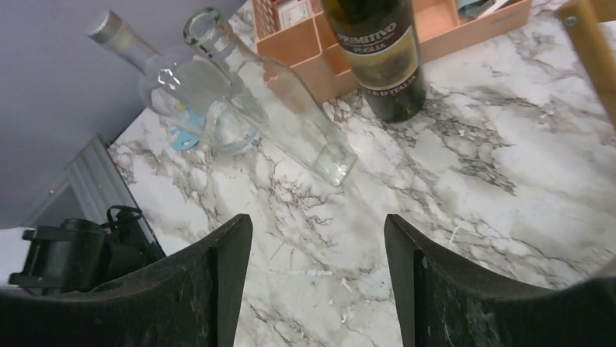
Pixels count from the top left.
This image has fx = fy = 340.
From the camera's view, which side of the silver cap at [106, 26] should you push, left or right, to slide it away from the wine bottle at [273, 106]? Right.
If the items were numbered upward starting from the bottom of the picture, which of the wine bottle at [273, 106] or the silver cap at [106, 26] gets the larger number? The silver cap.
Which side of the wine bottle at [273, 106], left or right in the camera view, faces away from the silver cap at [106, 26]? Right.
Suppose a robot must pull the rack at [610, 85], not push it, so it ends up further off-centre in the image. Which side of the rack at [610, 85] should the gripper hold, left or right? Right.
